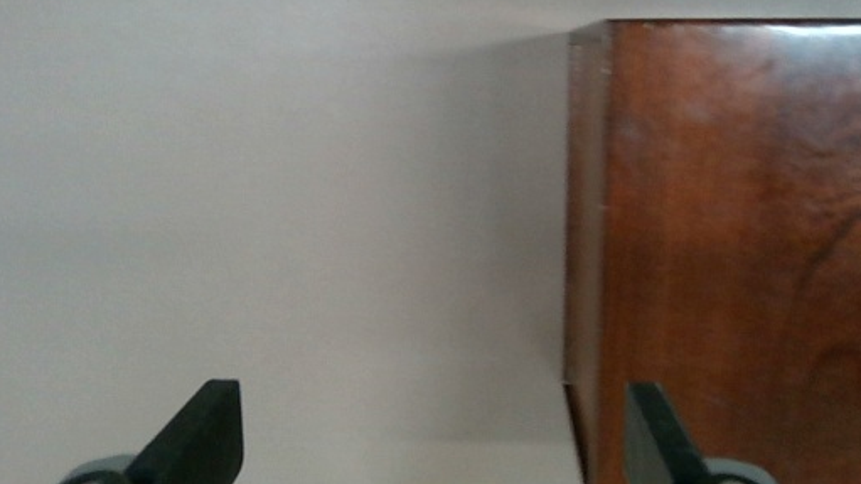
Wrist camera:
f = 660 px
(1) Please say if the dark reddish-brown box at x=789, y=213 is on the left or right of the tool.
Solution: right
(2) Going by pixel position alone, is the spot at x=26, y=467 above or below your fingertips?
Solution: below
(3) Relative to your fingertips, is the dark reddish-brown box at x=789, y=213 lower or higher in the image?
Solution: higher
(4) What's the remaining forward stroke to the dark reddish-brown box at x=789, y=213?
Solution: about 23.5 centimeters
